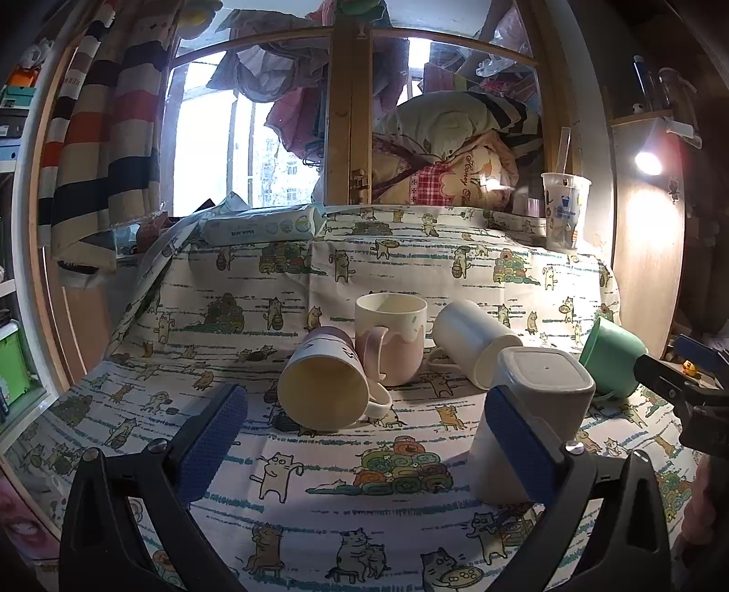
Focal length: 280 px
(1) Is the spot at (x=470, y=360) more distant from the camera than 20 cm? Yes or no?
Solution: yes
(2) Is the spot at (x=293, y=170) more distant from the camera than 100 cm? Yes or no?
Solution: yes
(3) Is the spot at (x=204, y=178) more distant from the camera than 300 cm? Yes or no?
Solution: no
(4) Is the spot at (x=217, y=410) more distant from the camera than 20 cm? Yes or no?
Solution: no
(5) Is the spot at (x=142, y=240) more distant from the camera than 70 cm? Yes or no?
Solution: no
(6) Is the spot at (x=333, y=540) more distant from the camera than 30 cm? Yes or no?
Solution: no
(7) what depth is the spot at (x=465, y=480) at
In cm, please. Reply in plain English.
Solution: In this image, the depth of the spot at (x=465, y=480) is roughly 17.4 cm.
